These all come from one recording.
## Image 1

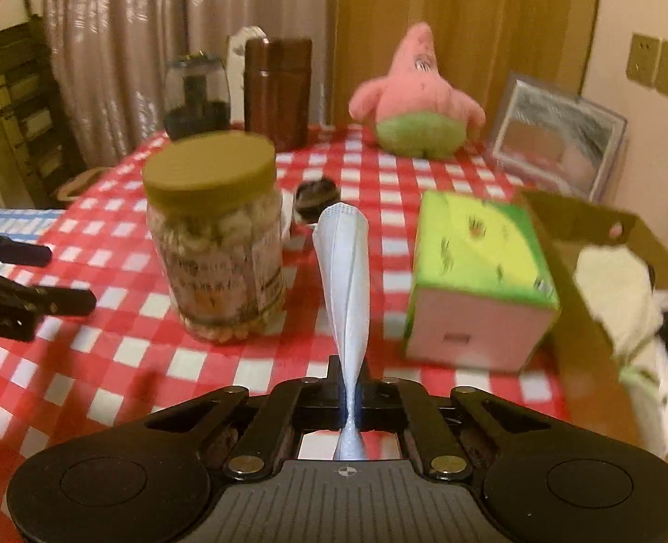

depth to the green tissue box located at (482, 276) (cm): 20.0
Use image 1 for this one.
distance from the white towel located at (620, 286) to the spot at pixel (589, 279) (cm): 3.1
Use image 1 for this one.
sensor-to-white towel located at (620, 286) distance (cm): 20.4
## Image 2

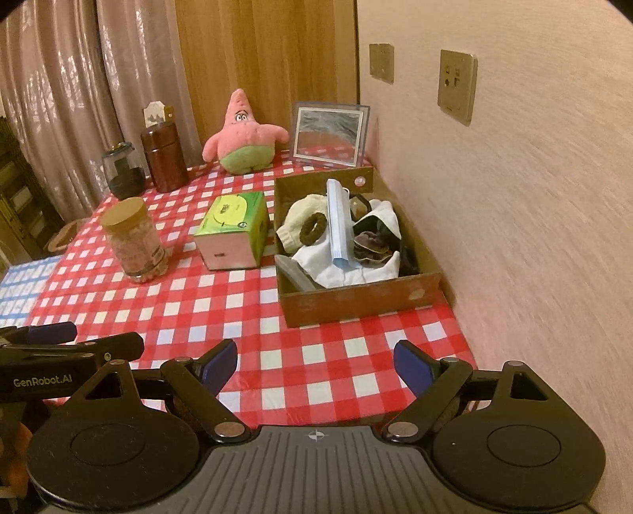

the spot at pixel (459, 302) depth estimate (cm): 38.8
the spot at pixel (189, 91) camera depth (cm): 71.2
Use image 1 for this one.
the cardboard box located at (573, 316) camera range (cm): 22.1
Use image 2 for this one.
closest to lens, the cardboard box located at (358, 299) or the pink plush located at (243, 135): cardboard box
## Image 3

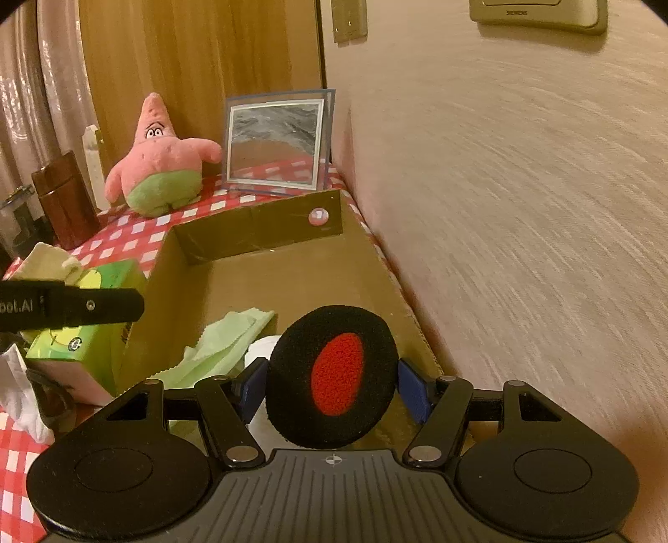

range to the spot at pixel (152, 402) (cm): 7.5
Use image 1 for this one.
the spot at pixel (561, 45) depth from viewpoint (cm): 46.3
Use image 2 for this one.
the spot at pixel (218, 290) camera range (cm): 47.0
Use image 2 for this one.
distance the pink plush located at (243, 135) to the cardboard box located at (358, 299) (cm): 57.3
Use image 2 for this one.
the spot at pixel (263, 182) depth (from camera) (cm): 74.0
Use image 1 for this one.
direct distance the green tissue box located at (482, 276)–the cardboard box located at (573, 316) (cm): 10.2
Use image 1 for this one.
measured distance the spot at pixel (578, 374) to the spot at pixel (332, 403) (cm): 21.5
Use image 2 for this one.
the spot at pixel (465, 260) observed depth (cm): 36.3
